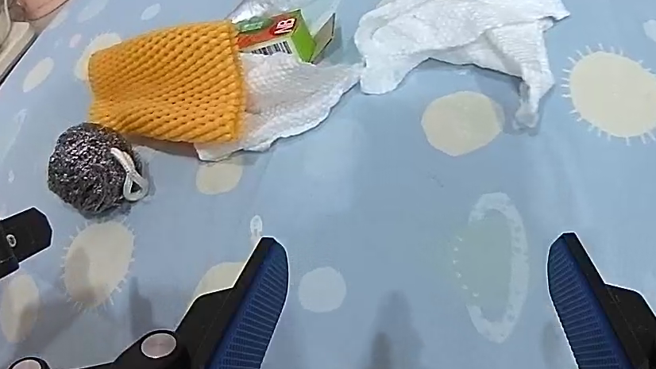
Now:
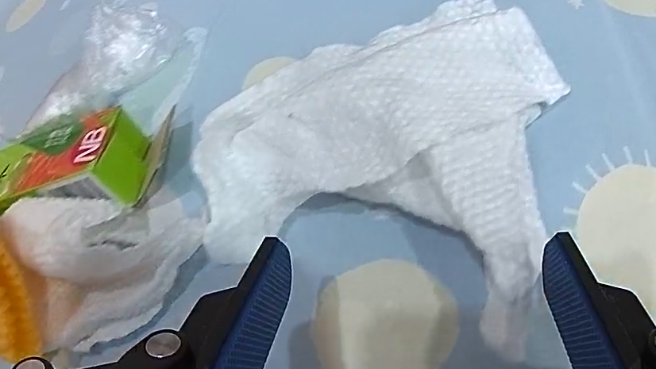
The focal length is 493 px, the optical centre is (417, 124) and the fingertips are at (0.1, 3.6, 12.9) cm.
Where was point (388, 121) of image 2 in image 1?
[470, 17]
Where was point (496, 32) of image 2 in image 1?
out of view
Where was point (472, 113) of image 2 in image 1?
[514, 16]
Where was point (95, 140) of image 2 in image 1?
[288, 23]
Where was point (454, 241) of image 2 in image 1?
[501, 77]
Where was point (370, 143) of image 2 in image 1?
[459, 29]
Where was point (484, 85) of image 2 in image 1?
[522, 5]
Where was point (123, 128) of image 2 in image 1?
[302, 22]
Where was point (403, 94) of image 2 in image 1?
[478, 6]
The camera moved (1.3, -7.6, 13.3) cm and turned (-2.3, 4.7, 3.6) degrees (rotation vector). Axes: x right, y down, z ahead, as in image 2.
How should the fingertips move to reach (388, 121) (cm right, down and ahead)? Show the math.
Same point in image 1: (470, 17)
Lens distortion: small
With the camera's turn undone = (470, 17) rotated by (2.3, -4.7, -3.6) degrees = (422, -5)
Shift in y = -5 - 121 = -126 px
Pixels from centre = -5 - 124 = -129 px
Depth = (focal length × move down - pixels from centre × move ahead) / shift = (493 × (-7.6) - (-129) × 13.3) / (-126) = (-3746.8 - (-1715.7)) / (-126) = -2031.1 / (-126) = 16.1 cm
Right of the camera = (x - centre x) × depth / focal length = (388 - 417) × 16.1 / 493 = -0.9 cm
Down from the camera = (y - centre y) × depth / focal length = (121 - 124) × 16.1 / 493 = -0.1 cm
Offset = (right, down, depth) - fingertips = (-0.9, -0.1, 16.1) - (0.1, 3.6, 12.9) = (-1.0, -3.7, 3.2) cm
Would closing now pinch that exact spot? no
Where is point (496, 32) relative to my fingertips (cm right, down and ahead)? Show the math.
Same point in image 1: out of view, so can't triangulate
Depth by eye ≈ 17.4 cm
Right of the camera = (x - centre x) × depth / focal length = (496 - 417) × 17.4 / 493 = 2.8 cm
Down from the camera = (y - centre y) × depth / focal length = (32 - 124) × 17.4 / 493 = -3.2 cm
Offset = (right, down, depth) - fingertips = (2.8, -3.2, 17.4) - (0.1, 3.6, 12.9) = (2.7, -6.8, 4.5) cm
Would closing now pinch that exact spot? no
